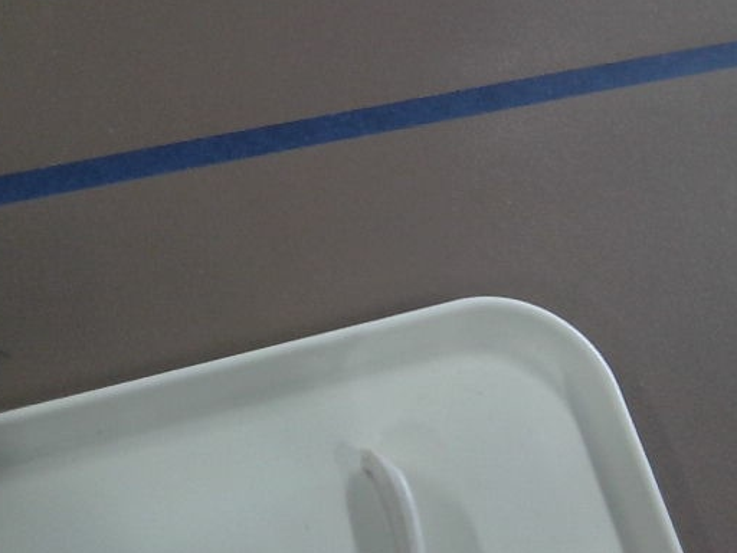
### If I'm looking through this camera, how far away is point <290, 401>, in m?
0.181 meters

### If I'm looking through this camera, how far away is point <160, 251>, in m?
0.196 meters

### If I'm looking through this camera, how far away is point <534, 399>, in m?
0.183 meters

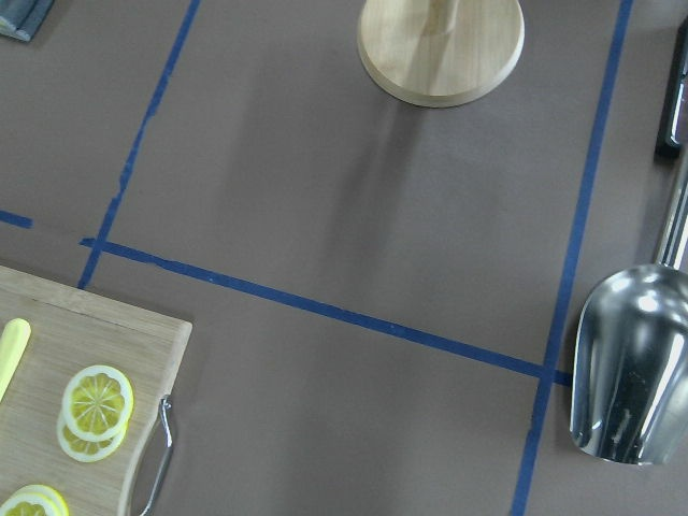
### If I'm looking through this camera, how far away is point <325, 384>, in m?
0.404 meters

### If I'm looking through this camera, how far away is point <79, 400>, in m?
0.399 meters

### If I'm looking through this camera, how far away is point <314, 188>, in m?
0.442 meters

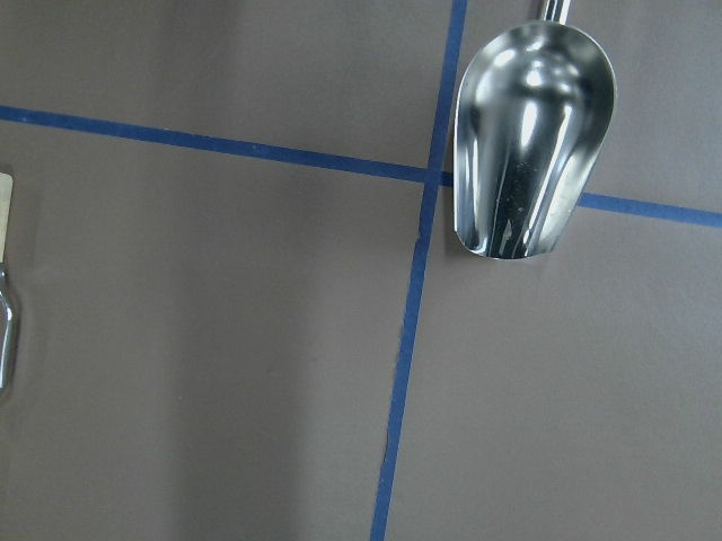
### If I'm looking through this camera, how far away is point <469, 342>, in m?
0.362 meters

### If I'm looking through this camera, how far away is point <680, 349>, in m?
0.361 meters

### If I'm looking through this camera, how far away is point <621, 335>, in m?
0.361 meters

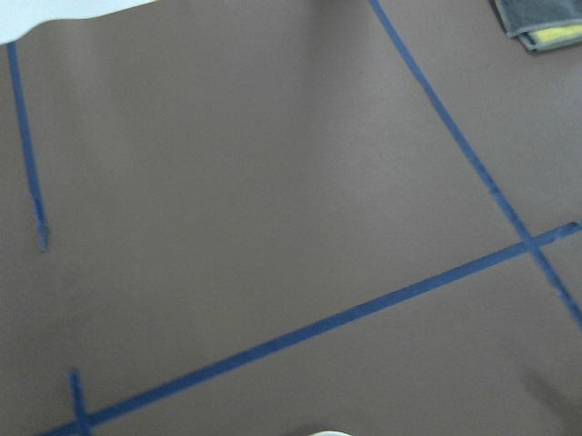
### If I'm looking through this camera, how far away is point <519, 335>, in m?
0.339 meters

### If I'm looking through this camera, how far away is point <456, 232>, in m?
0.373 meters

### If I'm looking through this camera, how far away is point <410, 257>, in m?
0.365 meters

